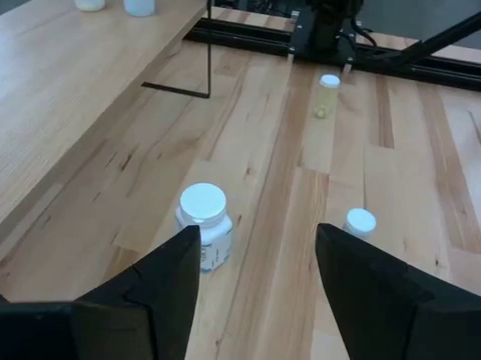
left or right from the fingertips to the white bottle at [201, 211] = left
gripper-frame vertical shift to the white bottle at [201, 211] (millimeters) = 58 down
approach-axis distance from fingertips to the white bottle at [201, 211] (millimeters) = 148
